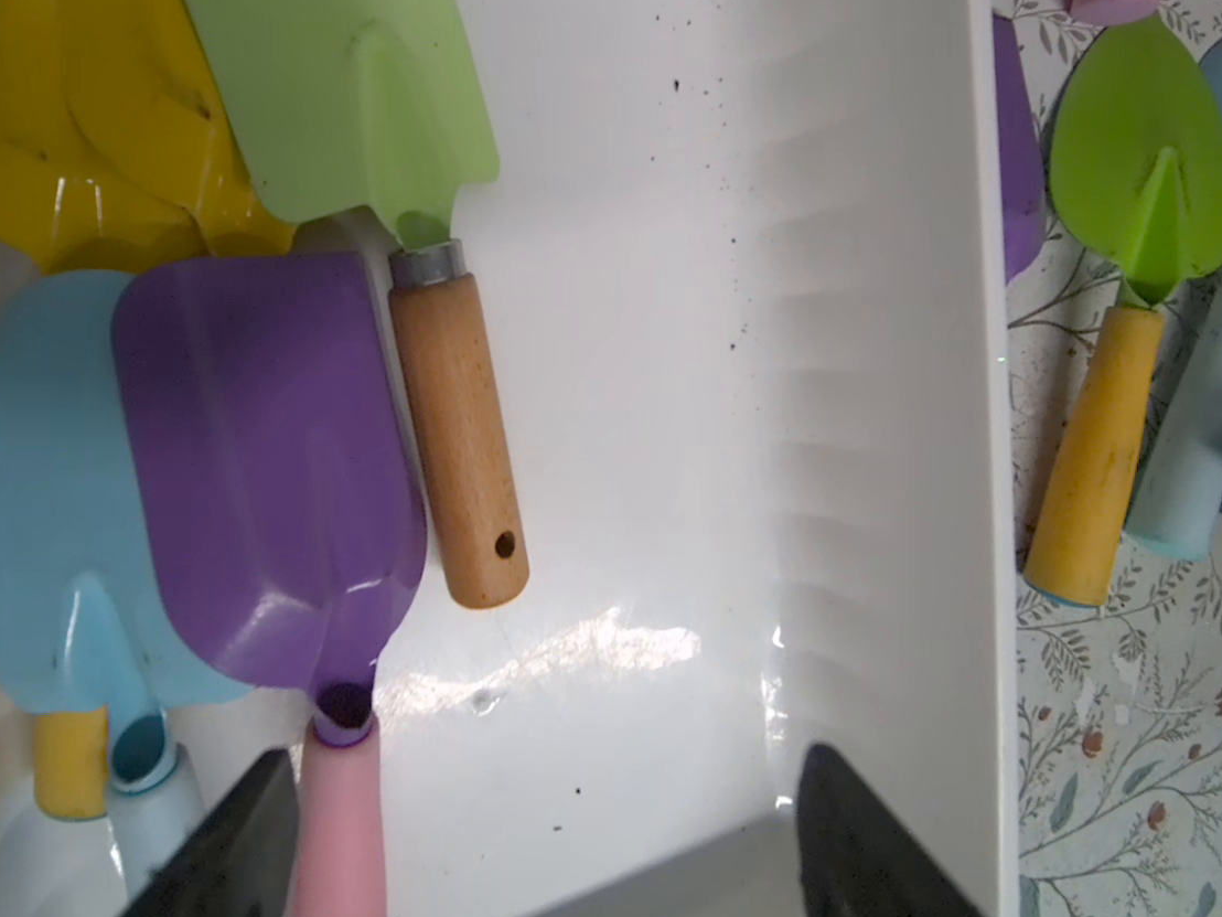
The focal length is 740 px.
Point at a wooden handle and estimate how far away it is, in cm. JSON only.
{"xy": [437, 318], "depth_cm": 17.2}
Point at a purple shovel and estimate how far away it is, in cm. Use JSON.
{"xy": [253, 373], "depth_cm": 15.4}
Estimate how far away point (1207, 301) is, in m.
0.307
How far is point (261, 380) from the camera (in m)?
0.155
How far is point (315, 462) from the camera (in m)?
0.160
